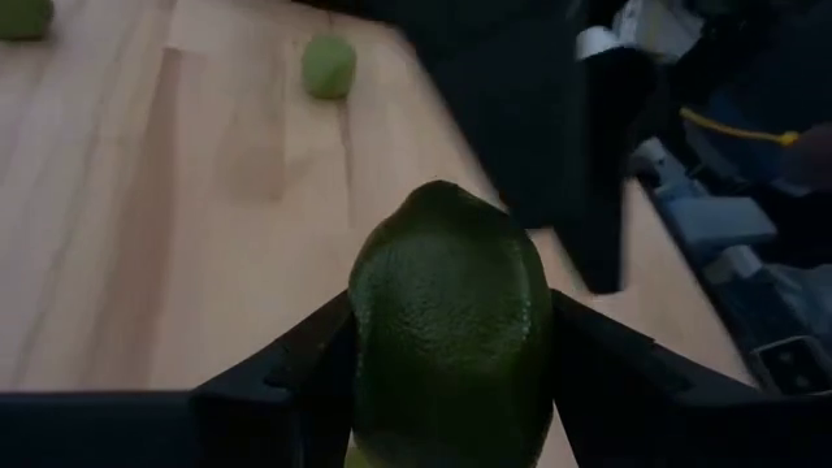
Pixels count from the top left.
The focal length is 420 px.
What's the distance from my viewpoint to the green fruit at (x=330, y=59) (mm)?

~344 mm

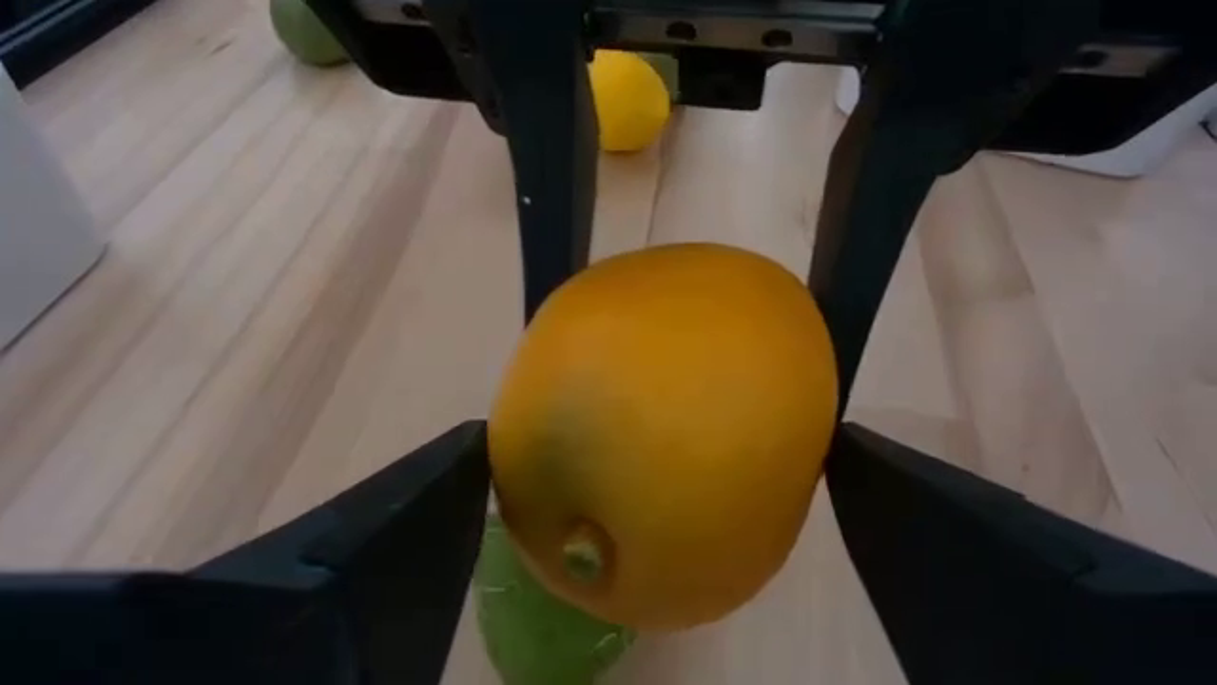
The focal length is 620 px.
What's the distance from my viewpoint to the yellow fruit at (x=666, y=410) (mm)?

~86 mm

